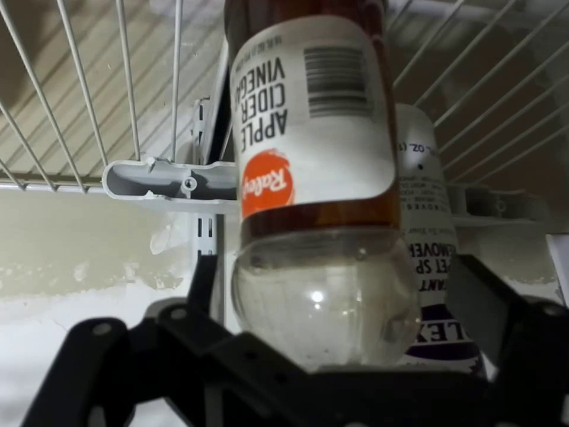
Q1. Does the surface at [541, 179] appear closer to the camera than the surface at [0, 232] in this picture? Yes or no?
A1. No

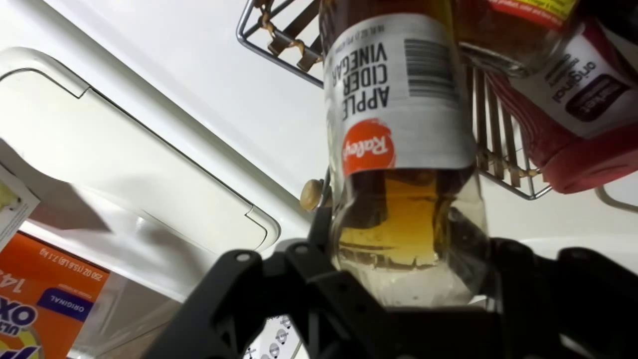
Q2. Does the surface at [103, 27] appear closer to the camera than the surface at [431, 288] in this picture? Yes or no?
A2. No

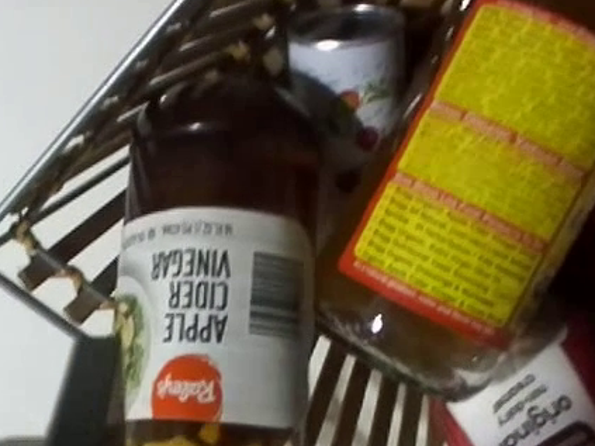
Q3. Does the surface at [155, 93] appear closer to the camera than the surface at [40, 82] in this picture? Yes or no?
A3. Yes

